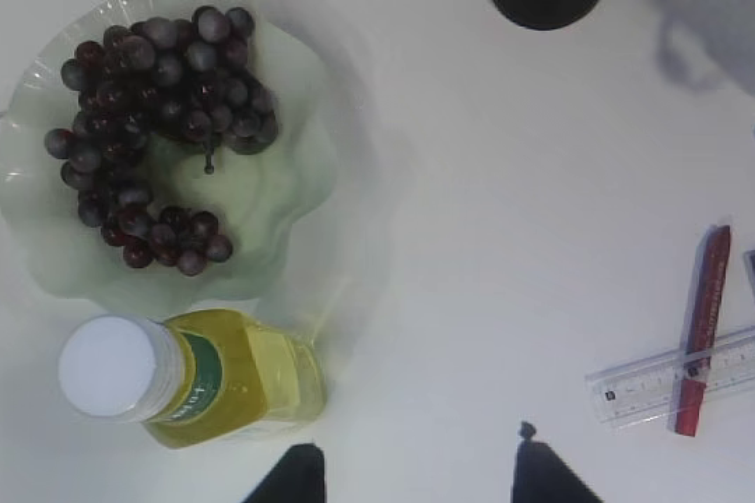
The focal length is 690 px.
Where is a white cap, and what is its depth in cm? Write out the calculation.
Location: (119, 362)
Opposite edges: (112, 419), (129, 317)
Apparent span = √((129 - 112)² + (419 - 317)²) = 103 px
True span ≈ 3.8 cm
Depth = focal length × true span / apparent span = 690 × 3.8 / 103 = 25.5 cm
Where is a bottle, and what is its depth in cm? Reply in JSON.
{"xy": [200, 376], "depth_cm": 28.6}
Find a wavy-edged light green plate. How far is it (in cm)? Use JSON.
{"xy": [262, 192], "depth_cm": 47.2}
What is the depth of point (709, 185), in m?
0.440
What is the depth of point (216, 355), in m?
0.305
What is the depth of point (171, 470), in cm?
45.4
